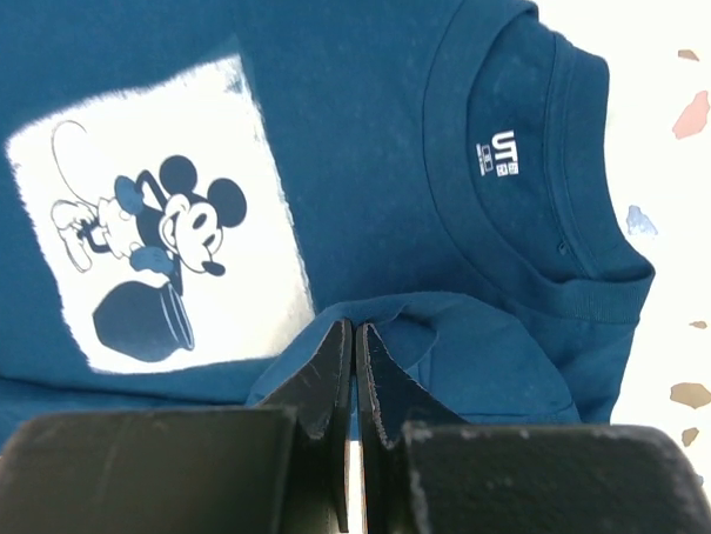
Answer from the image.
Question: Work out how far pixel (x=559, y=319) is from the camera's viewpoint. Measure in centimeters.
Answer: 24.3

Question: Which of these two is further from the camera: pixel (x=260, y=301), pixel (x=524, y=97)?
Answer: pixel (x=260, y=301)

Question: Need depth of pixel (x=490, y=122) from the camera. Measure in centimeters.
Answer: 22.4

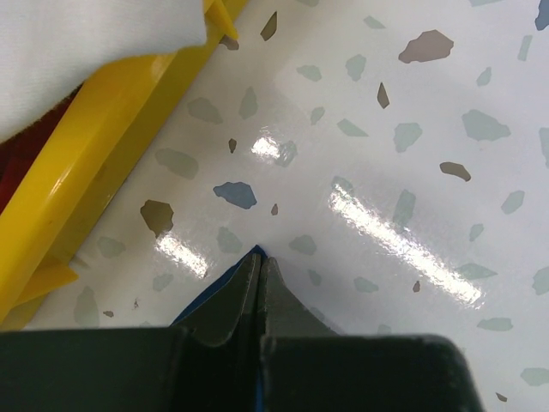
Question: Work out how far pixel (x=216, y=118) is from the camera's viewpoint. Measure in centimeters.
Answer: 15.0

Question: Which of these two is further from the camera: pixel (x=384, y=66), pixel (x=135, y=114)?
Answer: pixel (x=384, y=66)

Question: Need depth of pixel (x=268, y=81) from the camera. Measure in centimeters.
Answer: 14.7

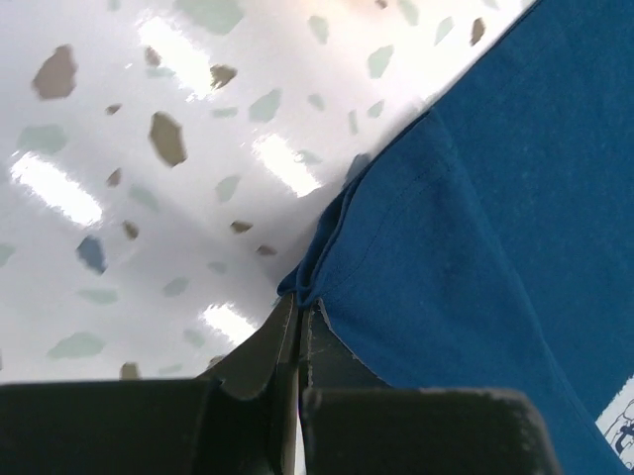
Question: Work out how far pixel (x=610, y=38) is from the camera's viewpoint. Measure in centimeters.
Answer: 20.8

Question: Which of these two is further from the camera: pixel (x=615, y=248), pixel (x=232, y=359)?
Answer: pixel (x=615, y=248)

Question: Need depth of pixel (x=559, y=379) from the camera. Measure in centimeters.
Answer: 25.6

